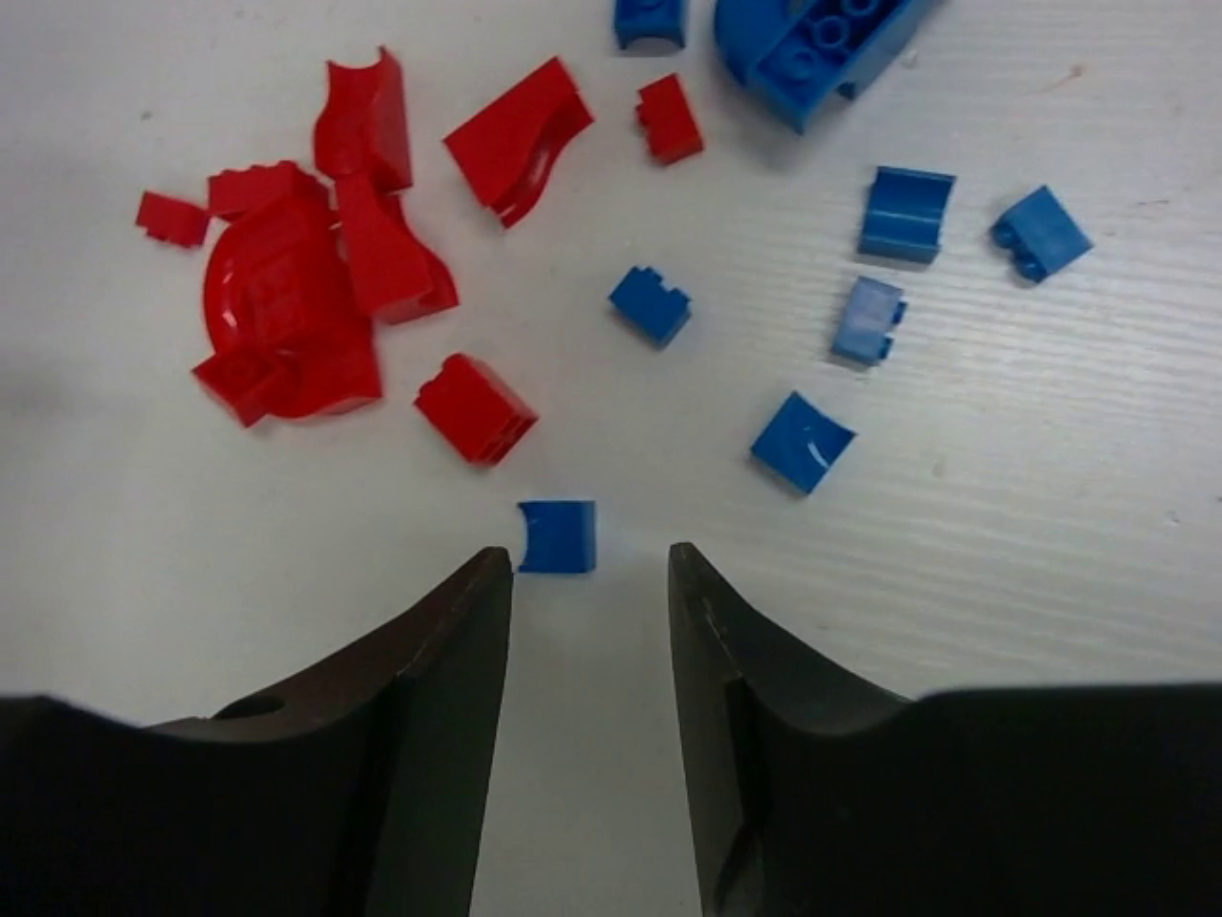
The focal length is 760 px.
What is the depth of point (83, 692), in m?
0.20
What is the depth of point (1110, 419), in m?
0.15
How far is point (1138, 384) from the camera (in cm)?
15.0
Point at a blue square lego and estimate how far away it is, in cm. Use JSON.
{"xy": [558, 524], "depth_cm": 17.0}
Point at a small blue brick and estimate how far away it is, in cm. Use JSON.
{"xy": [804, 440], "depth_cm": 15.8}
